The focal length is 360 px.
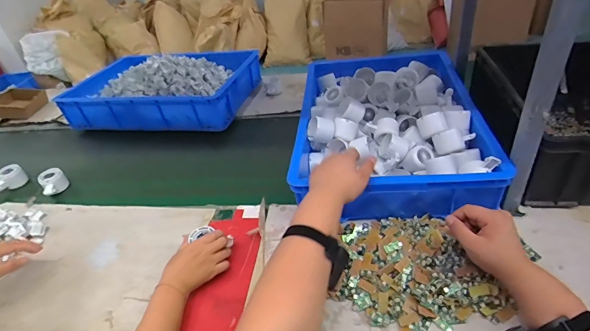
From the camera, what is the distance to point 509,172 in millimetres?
631

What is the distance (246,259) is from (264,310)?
30.9cm

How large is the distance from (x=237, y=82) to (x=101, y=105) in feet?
1.454

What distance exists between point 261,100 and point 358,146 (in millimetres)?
573

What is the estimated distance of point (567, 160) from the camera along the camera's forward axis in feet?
2.058

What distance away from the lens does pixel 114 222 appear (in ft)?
2.780

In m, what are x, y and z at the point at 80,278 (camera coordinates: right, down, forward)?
(-0.441, 0.232, 0.742)

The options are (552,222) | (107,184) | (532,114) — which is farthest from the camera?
(107,184)

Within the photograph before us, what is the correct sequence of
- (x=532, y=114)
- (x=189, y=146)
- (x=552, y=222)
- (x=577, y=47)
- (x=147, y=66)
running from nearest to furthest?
(x=532, y=114) → (x=552, y=222) → (x=577, y=47) → (x=189, y=146) → (x=147, y=66)

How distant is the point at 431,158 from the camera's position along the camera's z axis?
76.2 centimetres

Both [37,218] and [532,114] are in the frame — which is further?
[37,218]

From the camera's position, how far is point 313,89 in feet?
3.582

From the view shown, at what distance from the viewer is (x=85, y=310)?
673 millimetres

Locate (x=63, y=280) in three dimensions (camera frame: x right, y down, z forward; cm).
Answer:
(-47.6, 23.7, 74.4)

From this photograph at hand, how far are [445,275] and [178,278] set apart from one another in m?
0.456

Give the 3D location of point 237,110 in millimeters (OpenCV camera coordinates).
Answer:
(-199, -192, 1252)

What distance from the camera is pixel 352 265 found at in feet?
2.050

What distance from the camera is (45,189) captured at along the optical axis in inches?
37.64

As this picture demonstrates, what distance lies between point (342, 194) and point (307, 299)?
193mm

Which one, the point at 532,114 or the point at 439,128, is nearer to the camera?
the point at 532,114

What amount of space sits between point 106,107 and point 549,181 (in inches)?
48.08

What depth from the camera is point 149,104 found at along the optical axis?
1.122 metres

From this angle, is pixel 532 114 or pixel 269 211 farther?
pixel 269 211
